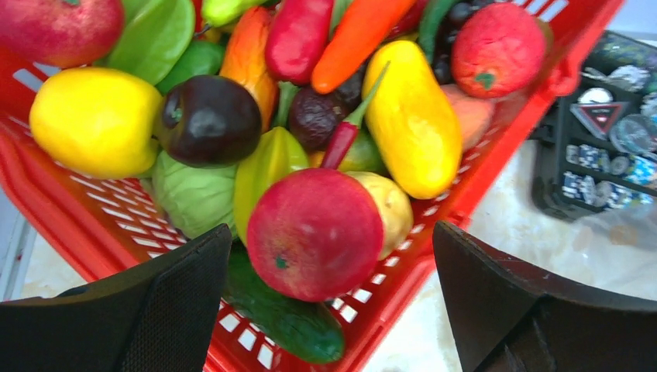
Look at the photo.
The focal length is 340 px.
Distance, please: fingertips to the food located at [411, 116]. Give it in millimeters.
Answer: I estimate 116 mm.
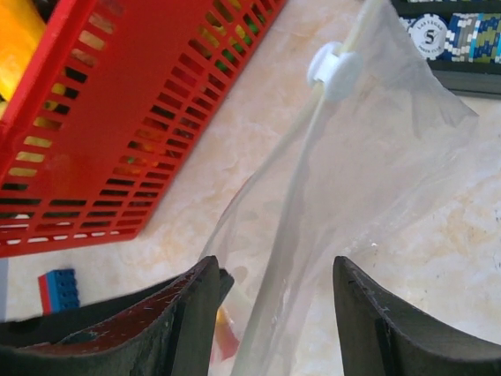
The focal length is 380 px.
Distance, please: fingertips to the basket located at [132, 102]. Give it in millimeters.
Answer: I estimate 291 mm.
